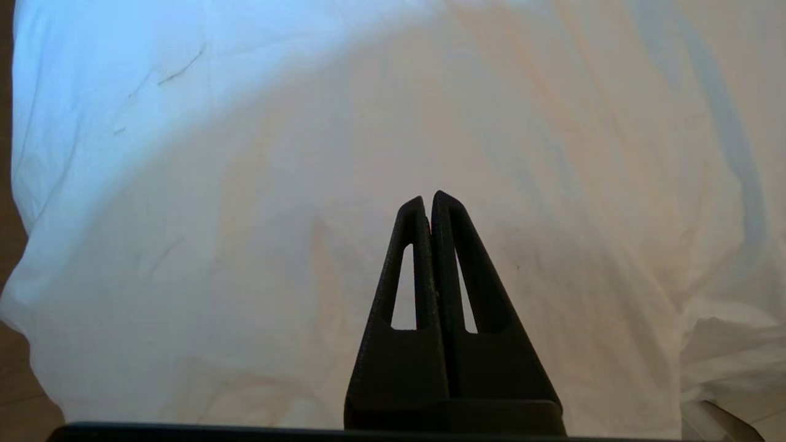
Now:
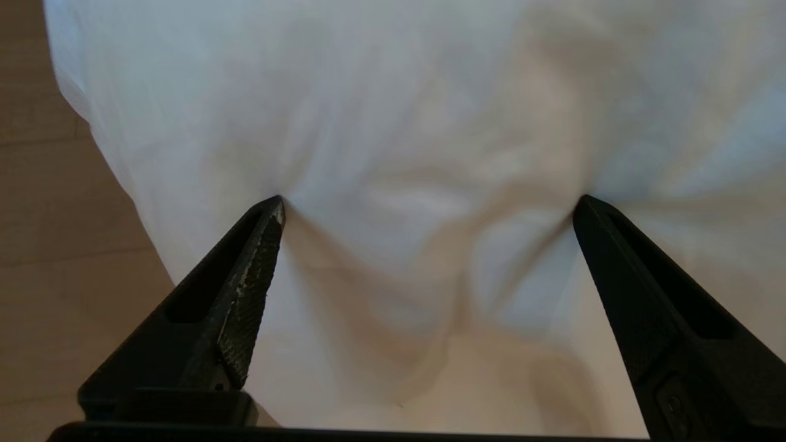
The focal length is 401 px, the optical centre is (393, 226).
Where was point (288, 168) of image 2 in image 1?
[168, 400]
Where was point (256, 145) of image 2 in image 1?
[149, 390]
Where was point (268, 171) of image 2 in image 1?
[157, 402]
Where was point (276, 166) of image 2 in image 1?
[161, 399]
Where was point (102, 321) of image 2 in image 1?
out of view
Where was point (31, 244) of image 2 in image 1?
out of view
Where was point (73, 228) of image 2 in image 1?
out of view
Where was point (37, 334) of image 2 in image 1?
out of view
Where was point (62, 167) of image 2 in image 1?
out of view
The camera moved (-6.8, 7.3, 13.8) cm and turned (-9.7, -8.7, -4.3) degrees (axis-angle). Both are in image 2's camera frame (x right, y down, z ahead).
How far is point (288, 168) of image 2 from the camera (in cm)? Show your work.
Match in image 1: (168, 400)
Lens distortion: small
Without the rotation = (168, 400) rotated by (9.7, 8.7, 4.3) degrees = (243, 302)
Parallax in y = 302 - 168 = 134 px
Pixels from centre = 302 - 226 = 76 px
Depth = (focal length * move down - pixels from centre * move ahead) / parallax = (401 * 7.3 - 76 * 13.8) / 134 = (2927.3 - 1048.8) / 134 = 1878.5 / 134 = 14.0 cm
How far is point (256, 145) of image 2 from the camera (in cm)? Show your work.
Match in image 1: (149, 390)
Lens distortion: small
Without the rotation = (149, 390) rotated by (9.7, 8.7, 4.3) degrees = (227, 292)
Parallax in y = 292 - 145 = 147 px
Pixels from centre = 292 - 226 = 66 px
Depth = (focal length * move down - pixels from centre * move ahead) / parallax = (401 * 7.3 - 66 * 13.8) / 147 = (2927.3 - 910.8) / 147 = 2016.5 / 147 = 13.7 cm
